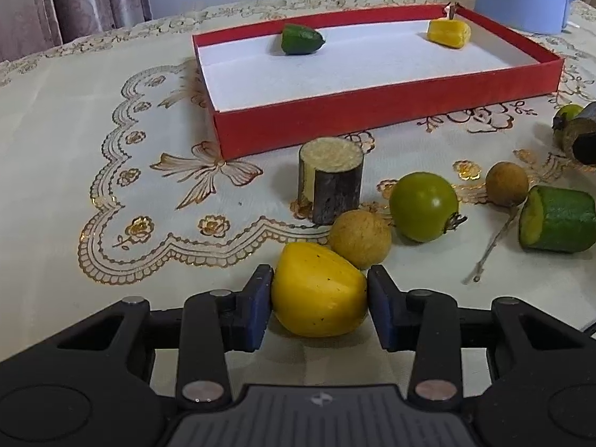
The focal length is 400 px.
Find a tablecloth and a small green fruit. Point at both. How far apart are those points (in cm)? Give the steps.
Tablecloth: at (32, 165), depth ≈ 26.1 cm
Small green fruit: at (301, 40), depth ≈ 37.6 cm
Difference in the image plane ≈ 24.9 cm
Depth difference = 37.6 - 26.1 = 11.5 cm
Total distance = √(difference in the image plane² + depth difference²) = √(24.9² + 11.5²) = 27.4 cm
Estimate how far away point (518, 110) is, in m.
0.309
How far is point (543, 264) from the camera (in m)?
0.182
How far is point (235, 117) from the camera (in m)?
0.235
